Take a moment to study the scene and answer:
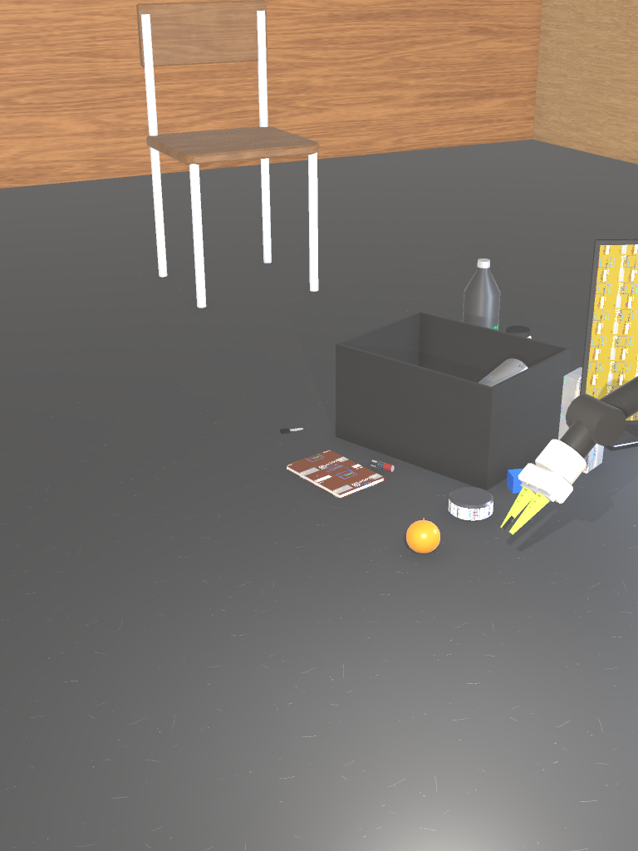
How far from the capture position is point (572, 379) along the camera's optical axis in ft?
7.136

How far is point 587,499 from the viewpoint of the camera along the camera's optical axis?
6.961 feet

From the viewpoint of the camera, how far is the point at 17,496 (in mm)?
2150

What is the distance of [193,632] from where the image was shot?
1.716 meters

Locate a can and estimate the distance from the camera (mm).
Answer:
(470, 504), 2032 mm

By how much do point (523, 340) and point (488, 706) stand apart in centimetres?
101.0

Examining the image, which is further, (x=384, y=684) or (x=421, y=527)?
(x=421, y=527)

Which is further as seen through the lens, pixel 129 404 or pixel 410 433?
pixel 129 404

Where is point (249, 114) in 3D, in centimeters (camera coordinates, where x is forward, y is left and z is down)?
(535.1, 34.5, -154.7)

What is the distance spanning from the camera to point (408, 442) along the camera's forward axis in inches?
88.95

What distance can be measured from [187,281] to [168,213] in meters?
1.029

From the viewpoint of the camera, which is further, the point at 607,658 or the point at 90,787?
the point at 607,658

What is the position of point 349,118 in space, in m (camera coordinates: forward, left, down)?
(5.591, -0.158, -1.595)

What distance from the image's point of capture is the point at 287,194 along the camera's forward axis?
480.2cm

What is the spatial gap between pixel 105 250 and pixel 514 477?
2.255 m

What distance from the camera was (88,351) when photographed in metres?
2.931

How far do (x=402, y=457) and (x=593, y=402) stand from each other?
0.567m

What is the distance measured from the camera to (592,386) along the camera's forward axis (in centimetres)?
210.9
